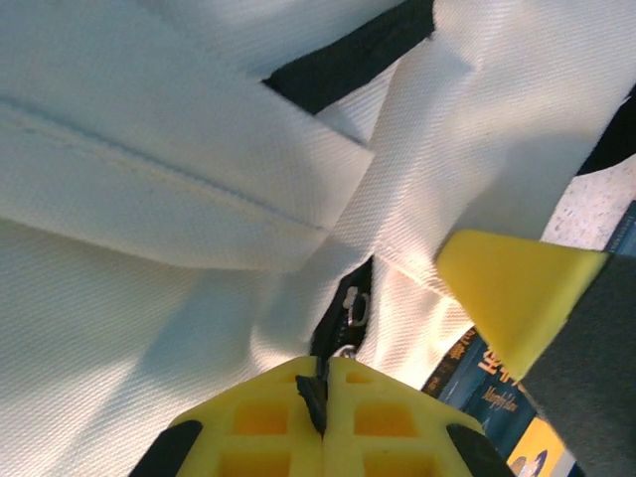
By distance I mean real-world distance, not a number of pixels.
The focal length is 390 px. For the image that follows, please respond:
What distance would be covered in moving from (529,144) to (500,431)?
21.7 cm

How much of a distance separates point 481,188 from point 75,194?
0.352 ft

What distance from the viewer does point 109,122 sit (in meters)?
0.065

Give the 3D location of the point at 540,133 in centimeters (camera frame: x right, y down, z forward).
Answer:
(7.1, -3.4, 12.3)

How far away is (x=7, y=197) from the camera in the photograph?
0.063 meters

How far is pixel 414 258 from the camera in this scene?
111 mm

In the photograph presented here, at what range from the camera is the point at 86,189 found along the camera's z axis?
0.068m

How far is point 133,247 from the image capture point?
3.05 inches

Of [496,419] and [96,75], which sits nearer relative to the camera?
[96,75]

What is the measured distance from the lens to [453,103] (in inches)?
4.00

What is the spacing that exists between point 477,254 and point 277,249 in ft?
0.184

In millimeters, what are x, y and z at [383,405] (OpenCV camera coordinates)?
(12, 30, 70)

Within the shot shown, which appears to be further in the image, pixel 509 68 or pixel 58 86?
pixel 509 68

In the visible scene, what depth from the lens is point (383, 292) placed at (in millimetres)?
111

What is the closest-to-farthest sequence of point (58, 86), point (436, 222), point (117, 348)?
point (58, 86) → point (117, 348) → point (436, 222)

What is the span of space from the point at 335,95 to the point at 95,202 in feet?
0.169

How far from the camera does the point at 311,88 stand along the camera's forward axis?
0.262 feet

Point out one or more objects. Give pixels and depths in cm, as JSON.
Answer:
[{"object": "metal zip slider", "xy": [350, 302], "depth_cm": 10.8}]
